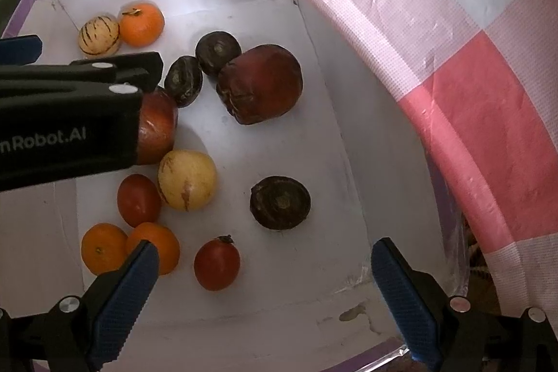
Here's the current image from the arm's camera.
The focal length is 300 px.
If the arm on the image's right takes whichever of the two is further right, which does it take, the yellowish fruit near 185,174 or the similar dark fruit near 279,205?
the similar dark fruit
Is the strip of image to the left of the yellowish fruit near 185,174 narrower than the strip to its right?
yes
